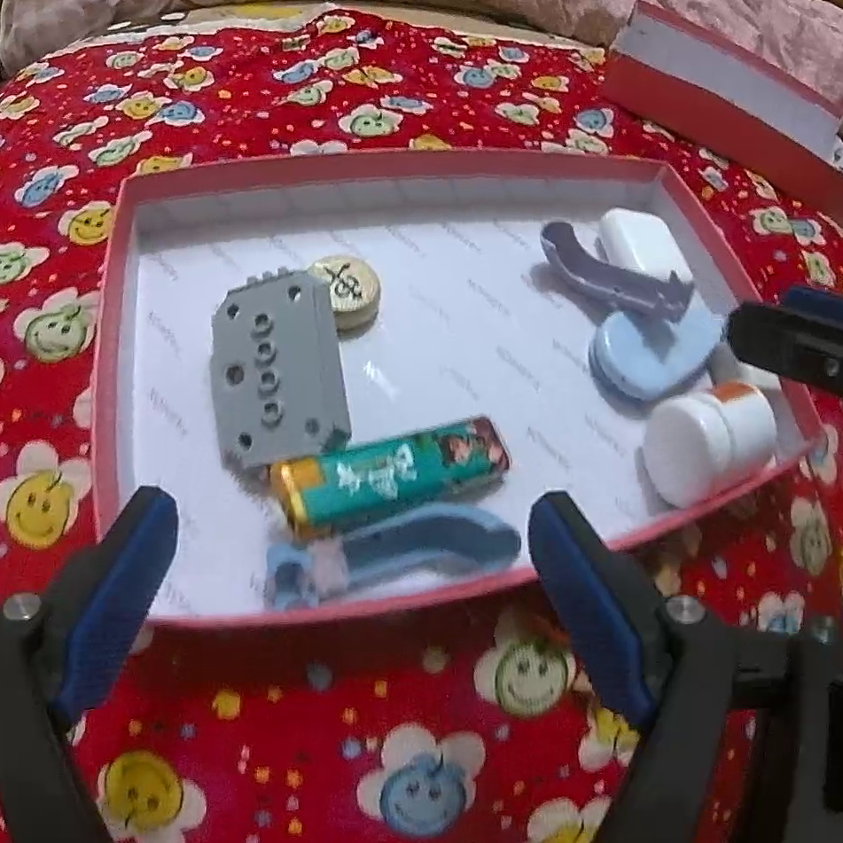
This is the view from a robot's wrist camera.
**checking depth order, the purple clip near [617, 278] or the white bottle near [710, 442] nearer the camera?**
white bottle

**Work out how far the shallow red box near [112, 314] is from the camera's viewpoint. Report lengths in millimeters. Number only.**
176

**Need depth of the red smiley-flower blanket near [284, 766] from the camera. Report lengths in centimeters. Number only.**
12.8

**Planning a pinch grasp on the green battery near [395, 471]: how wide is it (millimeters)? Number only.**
23

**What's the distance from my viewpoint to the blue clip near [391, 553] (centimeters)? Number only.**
15.8

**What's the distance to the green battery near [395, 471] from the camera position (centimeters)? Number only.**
15.9

